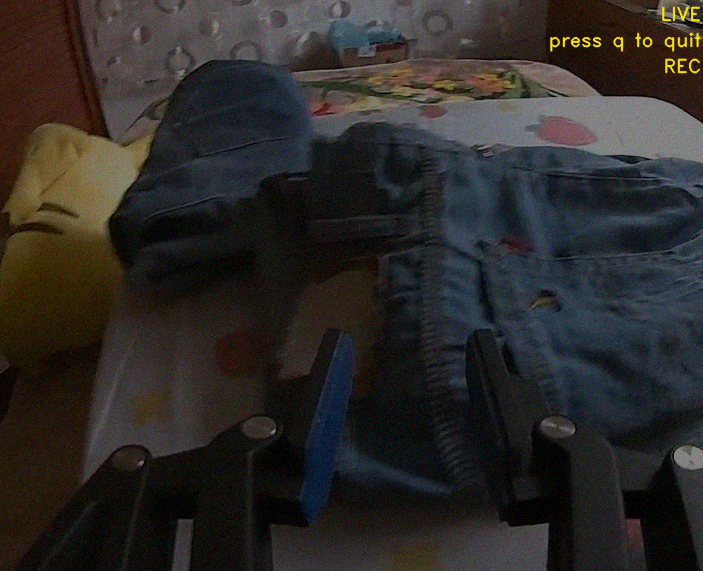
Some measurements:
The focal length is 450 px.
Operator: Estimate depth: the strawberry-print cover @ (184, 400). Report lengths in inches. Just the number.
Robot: 9.0
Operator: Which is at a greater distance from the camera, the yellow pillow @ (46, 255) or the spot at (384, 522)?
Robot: yellow pillow @ (46, 255)
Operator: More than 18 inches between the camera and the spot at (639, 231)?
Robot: no
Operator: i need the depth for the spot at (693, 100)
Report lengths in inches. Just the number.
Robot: 46.2
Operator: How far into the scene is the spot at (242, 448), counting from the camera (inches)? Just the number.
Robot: 3.0
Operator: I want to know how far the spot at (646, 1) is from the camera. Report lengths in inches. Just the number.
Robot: 49.5
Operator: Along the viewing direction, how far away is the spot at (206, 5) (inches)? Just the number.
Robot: 64.9
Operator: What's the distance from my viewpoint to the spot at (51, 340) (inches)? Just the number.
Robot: 18.2
